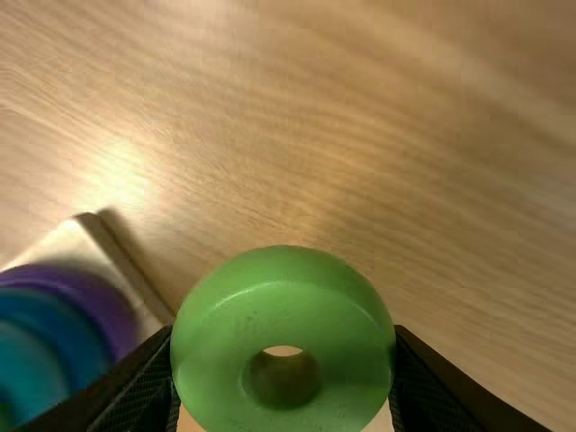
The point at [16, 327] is 67 mm above the table.
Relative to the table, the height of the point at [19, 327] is 67 mm.
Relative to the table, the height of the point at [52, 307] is 52 mm.
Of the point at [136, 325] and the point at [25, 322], the point at [25, 322] is higher.
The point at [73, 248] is 20 mm above the table.
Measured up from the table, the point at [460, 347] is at 0 mm.
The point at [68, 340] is 58 mm above the table.
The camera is 174 mm above the table.
